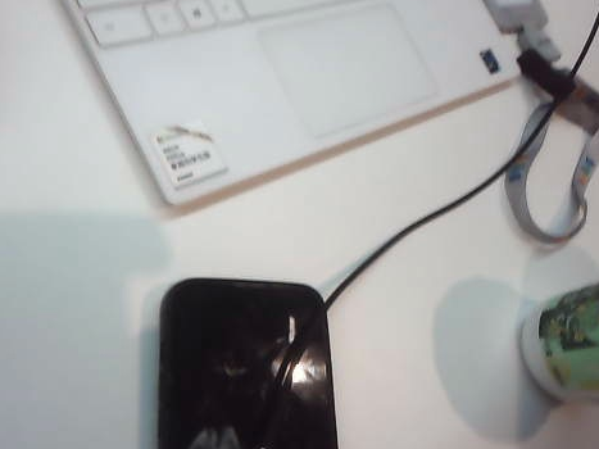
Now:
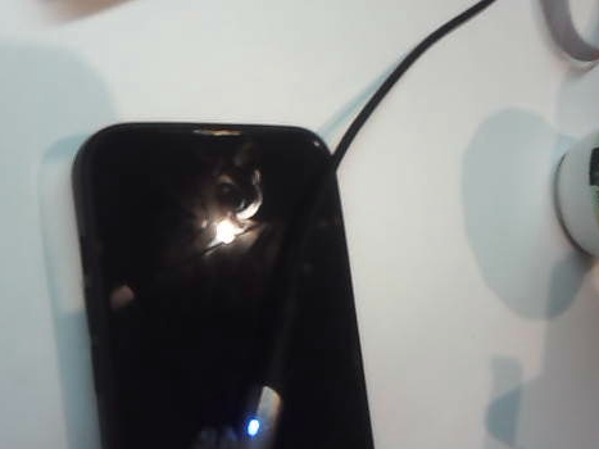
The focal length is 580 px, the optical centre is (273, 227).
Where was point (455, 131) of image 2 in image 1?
[429, 292]
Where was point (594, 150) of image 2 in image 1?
[544, 312]
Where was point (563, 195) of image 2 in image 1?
[524, 346]
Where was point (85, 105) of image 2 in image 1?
[173, 266]
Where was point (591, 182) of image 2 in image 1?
[540, 336]
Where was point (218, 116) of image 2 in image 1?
[253, 275]
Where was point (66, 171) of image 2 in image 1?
[157, 305]
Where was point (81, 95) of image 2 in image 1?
[172, 261]
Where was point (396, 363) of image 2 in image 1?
out of view
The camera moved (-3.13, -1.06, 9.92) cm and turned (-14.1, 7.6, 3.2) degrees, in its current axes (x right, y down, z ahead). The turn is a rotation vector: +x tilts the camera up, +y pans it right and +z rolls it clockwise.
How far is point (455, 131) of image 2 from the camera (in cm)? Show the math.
In image 1: (429, 292)
Lens distortion: small
Without the rotation = (429, 292) rotated by (14.1, -7.6, -3.2) degrees = (348, 142)
Shift in x = 348 − 455 = -107 px
Pixels from centre = 348 − 273 = 75 px
Depth = (focal length × move right − pixels from centre × move ahead) ÷ shift = (580 × (-3.13) − 75 × 9.92) ÷ (-107) = (-1815.4 − 744) ÷ (-107) = -2559.4 ÷ (-107) = 23.9 cm
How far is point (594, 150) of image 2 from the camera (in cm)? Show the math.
In image 1: (544, 312)
Lens distortion: small
Without the rotation = (544, 312) rotated by (14.1, -7.6, -3.2) degrees = (455, 155)
Shift in x = 455 − 594 = -139 px
Pixels from centre = 455 − 273 = 182 px
Depth = (focal length × move right − pixels from centre × move ahead) ÷ shift = (580 × (-3.13) − 182 × 9.92) ÷ (-139) = (-1815.4 − 1805.44) ÷ (-139) = -3620.84 ÷ (-139) = 26.0 cm
